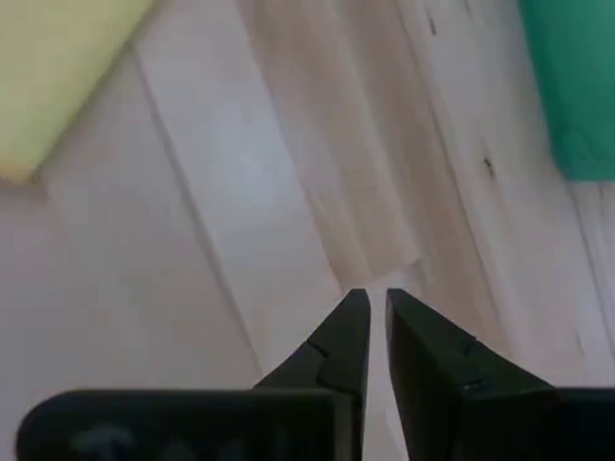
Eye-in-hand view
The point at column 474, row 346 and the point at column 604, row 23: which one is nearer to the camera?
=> point at column 474, row 346
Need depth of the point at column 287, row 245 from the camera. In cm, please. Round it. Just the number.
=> 17
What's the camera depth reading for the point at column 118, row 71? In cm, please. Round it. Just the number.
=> 16
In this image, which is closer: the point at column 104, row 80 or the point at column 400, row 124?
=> point at column 104, row 80
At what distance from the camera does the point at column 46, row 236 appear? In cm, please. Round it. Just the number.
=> 15
